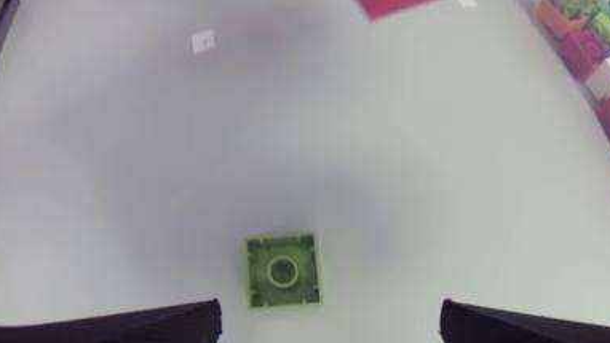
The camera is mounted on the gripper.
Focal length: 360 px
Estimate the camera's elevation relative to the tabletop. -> 17.3 centimetres
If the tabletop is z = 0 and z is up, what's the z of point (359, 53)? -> 0.0 centimetres
